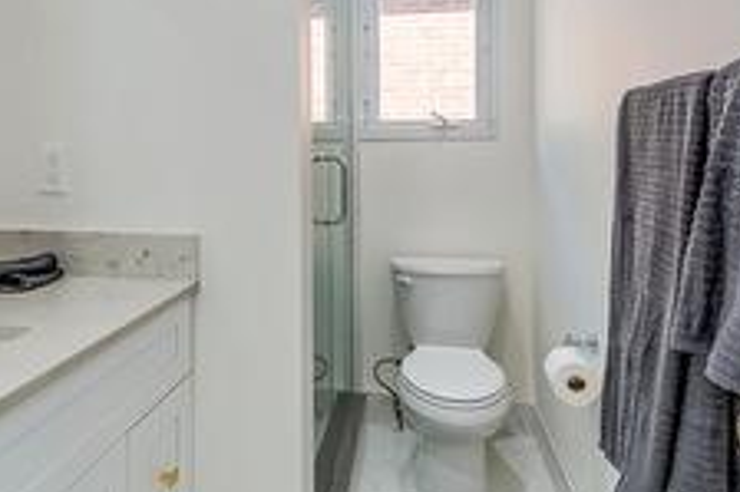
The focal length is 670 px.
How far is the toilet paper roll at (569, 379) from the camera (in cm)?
162.5
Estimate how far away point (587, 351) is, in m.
1.830
